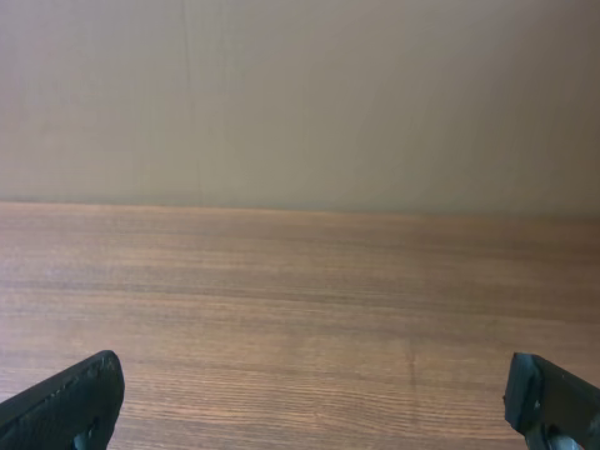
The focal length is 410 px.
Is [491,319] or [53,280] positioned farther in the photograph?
[53,280]

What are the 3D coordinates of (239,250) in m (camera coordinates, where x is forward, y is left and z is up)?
(0.524, 0.076, -0.033)

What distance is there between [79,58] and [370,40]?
16.19 inches

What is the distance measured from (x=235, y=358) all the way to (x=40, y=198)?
0.530m

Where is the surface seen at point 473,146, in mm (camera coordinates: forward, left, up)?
(584, -256, 115)

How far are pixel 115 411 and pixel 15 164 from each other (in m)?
0.722

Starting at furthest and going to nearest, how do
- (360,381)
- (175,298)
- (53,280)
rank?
(53,280) > (175,298) > (360,381)

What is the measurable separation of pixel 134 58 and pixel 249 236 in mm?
301

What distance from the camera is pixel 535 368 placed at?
0.084 meters

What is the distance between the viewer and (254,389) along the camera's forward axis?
1.061ft

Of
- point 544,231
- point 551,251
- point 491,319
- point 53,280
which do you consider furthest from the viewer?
point 544,231

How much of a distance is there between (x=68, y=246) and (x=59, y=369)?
0.238 m

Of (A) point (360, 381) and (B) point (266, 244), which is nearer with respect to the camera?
(A) point (360, 381)

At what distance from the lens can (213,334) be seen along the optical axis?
38.3 cm

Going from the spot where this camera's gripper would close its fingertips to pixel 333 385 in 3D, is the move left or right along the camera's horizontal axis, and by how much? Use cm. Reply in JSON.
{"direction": "right", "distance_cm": 2.2}

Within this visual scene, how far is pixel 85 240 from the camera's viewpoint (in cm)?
55.6

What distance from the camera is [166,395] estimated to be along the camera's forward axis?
32.0 cm

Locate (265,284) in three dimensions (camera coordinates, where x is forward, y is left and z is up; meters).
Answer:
(0.455, 0.037, -0.066)

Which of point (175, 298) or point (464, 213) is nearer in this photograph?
point (175, 298)

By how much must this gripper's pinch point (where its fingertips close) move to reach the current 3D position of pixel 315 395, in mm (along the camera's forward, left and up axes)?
(222, -8, -99)

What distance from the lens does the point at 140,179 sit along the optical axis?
0.661m

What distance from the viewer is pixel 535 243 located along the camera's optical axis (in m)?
0.528

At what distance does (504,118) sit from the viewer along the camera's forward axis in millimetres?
562

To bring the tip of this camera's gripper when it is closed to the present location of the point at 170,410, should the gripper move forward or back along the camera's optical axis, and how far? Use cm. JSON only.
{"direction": "forward", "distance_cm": 21.3}

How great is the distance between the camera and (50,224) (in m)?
0.603

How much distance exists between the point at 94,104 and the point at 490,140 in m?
0.588

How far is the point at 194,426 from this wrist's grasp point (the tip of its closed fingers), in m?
0.243
